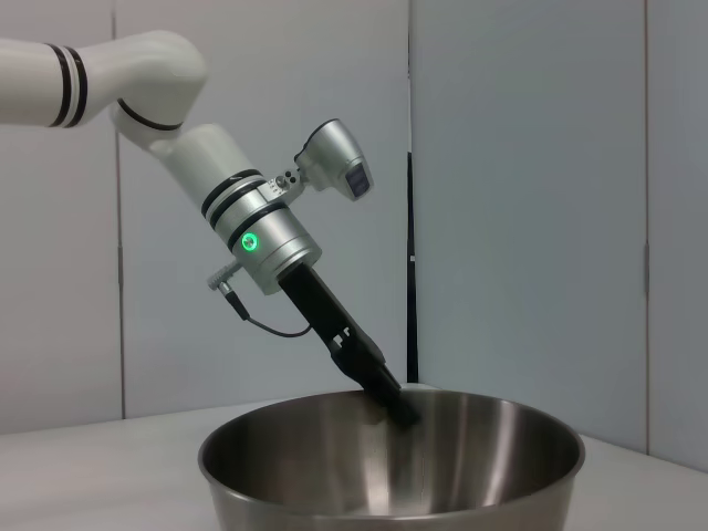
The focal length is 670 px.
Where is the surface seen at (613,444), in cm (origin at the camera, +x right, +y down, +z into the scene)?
(26.0, 18.3, 69.7)

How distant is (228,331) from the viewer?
0.878 metres

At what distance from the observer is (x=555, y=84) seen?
74.3 cm

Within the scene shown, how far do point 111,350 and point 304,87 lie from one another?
42.5 cm

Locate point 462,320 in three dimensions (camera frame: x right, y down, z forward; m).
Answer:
(0.138, 0.072, 0.913)

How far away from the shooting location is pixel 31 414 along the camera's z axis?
2.513 feet

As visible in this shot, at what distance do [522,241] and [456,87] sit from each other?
245 millimetres

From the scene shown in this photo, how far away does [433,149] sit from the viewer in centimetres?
95.5

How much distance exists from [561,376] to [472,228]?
22.9cm

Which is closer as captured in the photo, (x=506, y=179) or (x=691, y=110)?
(x=691, y=110)

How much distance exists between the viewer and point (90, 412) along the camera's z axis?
31.41 inches

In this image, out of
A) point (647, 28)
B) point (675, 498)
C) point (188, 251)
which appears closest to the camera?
point (675, 498)

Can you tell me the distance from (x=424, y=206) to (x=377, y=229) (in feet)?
0.250

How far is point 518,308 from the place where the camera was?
0.814m

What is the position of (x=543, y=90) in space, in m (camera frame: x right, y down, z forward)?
(0.206, -0.200, 0.761)

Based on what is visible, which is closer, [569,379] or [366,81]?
[569,379]

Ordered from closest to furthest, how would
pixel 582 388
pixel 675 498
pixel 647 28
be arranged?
pixel 675 498
pixel 647 28
pixel 582 388

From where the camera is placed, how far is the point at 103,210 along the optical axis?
80.0 cm

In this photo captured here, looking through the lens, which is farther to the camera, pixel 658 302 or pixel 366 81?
pixel 366 81

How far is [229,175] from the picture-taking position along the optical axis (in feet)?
1.664

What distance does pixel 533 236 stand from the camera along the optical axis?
30.87 inches

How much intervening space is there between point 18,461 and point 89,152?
351 millimetres

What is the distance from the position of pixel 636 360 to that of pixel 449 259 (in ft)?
1.055
